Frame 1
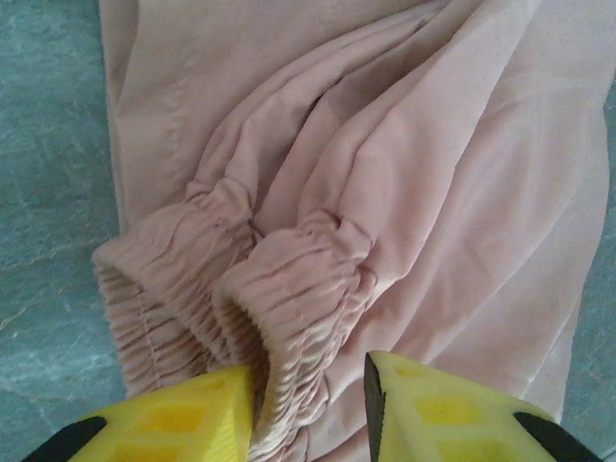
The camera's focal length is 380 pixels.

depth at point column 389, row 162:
11.6 centimeters
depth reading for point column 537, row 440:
5.5 centimeters
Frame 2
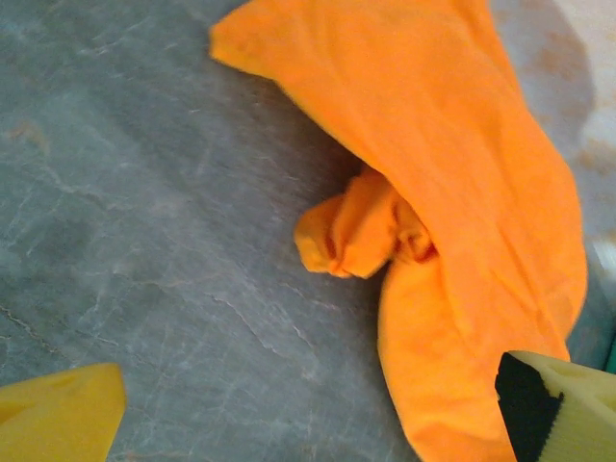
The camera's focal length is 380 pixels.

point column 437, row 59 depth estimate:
32.5 centimeters
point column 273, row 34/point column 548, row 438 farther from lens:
Point column 273, row 34
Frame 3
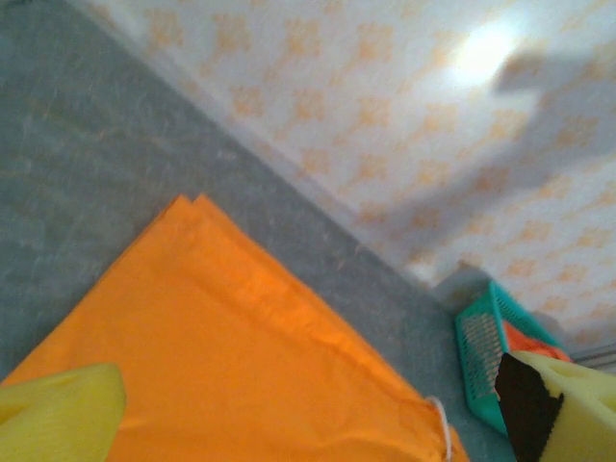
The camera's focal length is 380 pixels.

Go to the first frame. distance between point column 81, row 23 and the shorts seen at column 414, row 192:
11.2 centimeters
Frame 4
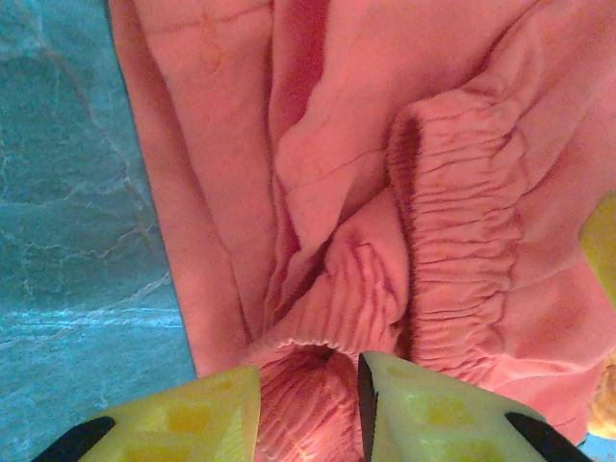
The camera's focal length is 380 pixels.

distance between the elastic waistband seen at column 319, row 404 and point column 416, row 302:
4.9 centimeters
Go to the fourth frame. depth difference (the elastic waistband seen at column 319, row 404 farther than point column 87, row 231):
2.6 centimeters
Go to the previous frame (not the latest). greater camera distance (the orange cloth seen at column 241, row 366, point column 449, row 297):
Point column 449, row 297
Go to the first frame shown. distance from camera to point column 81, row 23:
11.0 centimeters
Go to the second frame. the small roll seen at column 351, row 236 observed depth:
23.9 centimeters
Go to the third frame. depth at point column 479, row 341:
68.8 centimeters
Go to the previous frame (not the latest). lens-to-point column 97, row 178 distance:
37.6 centimeters
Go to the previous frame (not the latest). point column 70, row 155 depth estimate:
36.7 centimeters
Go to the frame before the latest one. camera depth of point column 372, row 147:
58.8 centimeters
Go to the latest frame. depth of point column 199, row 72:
10.5 centimeters
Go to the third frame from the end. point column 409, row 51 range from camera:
31.1 centimeters
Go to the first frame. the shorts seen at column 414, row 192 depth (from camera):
11.9 centimeters
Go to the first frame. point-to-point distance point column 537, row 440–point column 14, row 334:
14.3 centimeters
